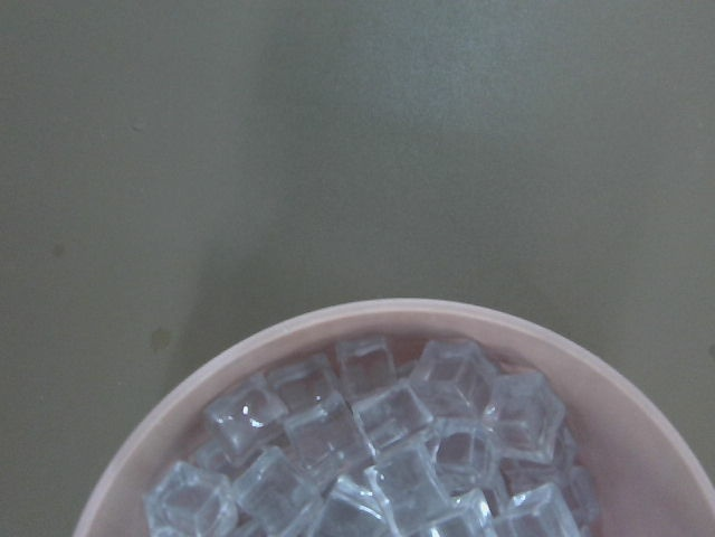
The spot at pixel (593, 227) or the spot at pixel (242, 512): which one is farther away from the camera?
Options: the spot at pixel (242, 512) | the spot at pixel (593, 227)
the spot at pixel (593, 227)
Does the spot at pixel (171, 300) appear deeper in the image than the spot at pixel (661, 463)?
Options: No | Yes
Yes
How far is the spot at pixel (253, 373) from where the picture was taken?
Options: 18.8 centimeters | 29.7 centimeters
18.8 centimeters
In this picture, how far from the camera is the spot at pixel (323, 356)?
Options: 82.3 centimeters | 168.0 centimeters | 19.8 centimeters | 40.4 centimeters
19.8 centimeters
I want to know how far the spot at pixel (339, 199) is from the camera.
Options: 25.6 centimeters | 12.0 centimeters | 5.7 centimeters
25.6 centimeters
